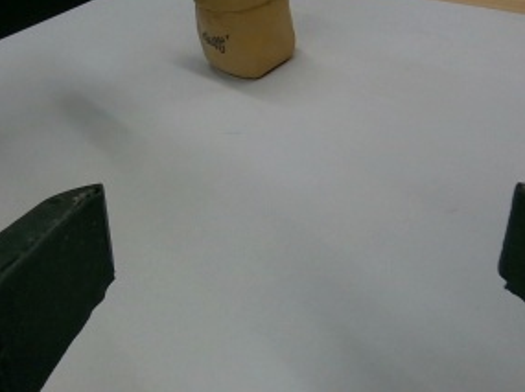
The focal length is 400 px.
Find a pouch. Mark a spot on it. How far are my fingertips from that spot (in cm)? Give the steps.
Where the fingertips would meet: pixel (299, 194), depth ≈ 11.2 cm
Pouch: pixel (245, 13), depth ≈ 29.5 cm
Ahead = object depth − fingertip depth = 29.5 − 11.2 = 18.3 cm
Right of the fingertips ≈ -2.5 cm
Down from the fingertips ≈ -12.2 cm
Distance = √(ahead² + right² + down²) = √(18.3² + (-2.5)² + (-12.2)²) = 22.1 cm
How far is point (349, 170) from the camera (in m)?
0.23
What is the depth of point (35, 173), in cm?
28.9
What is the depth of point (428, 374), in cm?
14.7
